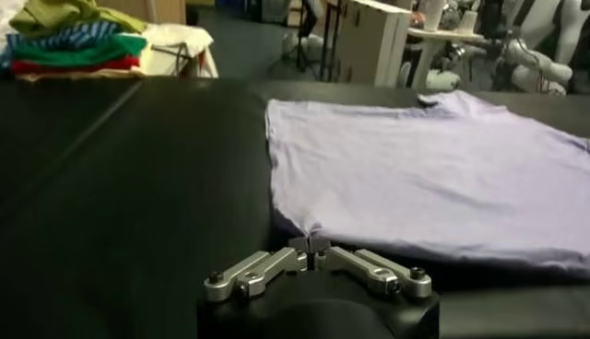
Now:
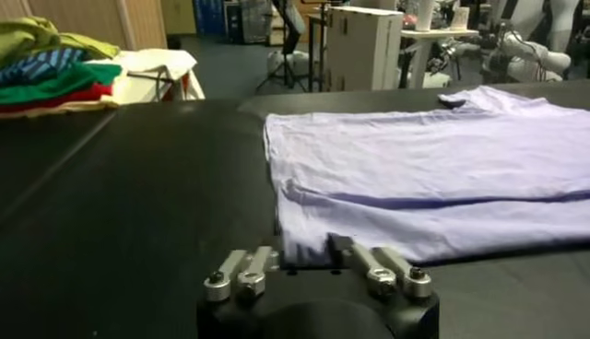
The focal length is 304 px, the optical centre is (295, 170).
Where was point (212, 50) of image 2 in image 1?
[229, 25]
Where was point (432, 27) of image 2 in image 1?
[440, 27]
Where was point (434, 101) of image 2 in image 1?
[415, 100]
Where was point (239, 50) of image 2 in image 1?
[256, 28]
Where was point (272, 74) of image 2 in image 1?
[285, 56]
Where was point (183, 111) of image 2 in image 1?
[198, 87]
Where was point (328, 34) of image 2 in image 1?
[342, 23]
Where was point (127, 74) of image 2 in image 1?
[151, 47]
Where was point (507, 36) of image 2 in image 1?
[512, 44]
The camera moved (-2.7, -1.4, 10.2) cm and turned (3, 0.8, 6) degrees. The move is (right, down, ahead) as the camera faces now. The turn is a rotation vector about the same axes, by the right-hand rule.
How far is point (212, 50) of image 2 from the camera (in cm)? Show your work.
Match in image 1: (229, 25)
Lens distortion: small
Corrected for the turn = (229, 25) rotated by (-3, -0.8, -6) degrees = (212, 51)
Parallax in y = 51 - 50 = 1 px, too small to triangulate
Estimated depth: about 533.0 cm
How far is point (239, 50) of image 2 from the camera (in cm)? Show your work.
Match in image 1: (256, 28)
Lens distortion: small
Corrected for the turn = (256, 28) rotated by (-3, -0.8, -6) degrees = (239, 52)
Parallax in y = 52 - 50 = 2 px, too small to triangulate
Estimated depth: about 523.6 cm
